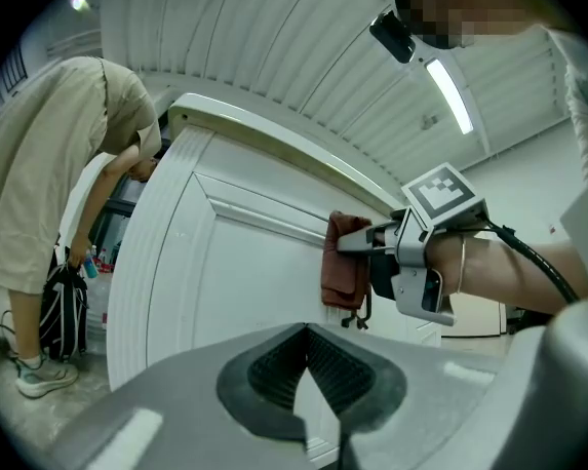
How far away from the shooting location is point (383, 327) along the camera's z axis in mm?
276

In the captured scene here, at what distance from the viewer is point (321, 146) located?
1.988 m

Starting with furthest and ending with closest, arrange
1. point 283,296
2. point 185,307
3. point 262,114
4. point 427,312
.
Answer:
point 262,114
point 283,296
point 185,307
point 427,312

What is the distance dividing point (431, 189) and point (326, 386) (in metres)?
0.197

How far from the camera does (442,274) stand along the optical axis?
11.3cm

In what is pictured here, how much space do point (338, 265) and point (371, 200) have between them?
228 millimetres

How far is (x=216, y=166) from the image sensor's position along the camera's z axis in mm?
209

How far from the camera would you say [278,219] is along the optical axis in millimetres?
233

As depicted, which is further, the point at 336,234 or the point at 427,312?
the point at 336,234

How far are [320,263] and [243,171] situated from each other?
7.57 inches

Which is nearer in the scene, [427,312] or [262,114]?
[427,312]

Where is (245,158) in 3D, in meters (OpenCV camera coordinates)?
(-0.079, -0.126, 0.238)

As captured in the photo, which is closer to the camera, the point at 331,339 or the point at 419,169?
the point at 331,339

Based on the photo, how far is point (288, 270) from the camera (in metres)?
0.221

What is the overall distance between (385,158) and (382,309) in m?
2.893

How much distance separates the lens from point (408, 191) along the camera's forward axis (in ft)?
0.475

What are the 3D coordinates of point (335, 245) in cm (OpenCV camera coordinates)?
(6.4, 1.6, 23.3)

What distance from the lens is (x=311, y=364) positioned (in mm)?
89

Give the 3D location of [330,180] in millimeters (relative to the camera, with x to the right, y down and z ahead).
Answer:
(76, -116, 311)

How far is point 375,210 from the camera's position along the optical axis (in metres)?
0.380

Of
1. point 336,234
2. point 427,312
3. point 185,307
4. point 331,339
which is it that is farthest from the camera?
point 336,234

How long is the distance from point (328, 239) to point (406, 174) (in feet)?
10.884

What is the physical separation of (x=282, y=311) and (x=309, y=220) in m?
0.152
